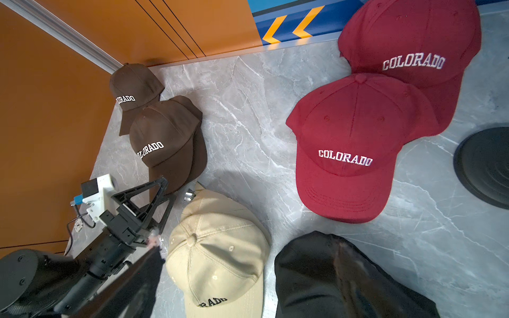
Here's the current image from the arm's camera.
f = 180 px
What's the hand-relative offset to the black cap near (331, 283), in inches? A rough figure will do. 4 in right, then 6 in down, then 3 in forward
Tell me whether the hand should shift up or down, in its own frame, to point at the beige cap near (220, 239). Down
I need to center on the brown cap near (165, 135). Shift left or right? Left
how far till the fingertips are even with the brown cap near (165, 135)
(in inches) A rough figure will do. 13 in
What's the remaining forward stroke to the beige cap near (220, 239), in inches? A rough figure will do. 5 in
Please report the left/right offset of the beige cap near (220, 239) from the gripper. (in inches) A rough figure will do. 2 in left
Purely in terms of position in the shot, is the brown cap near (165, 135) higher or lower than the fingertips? Higher
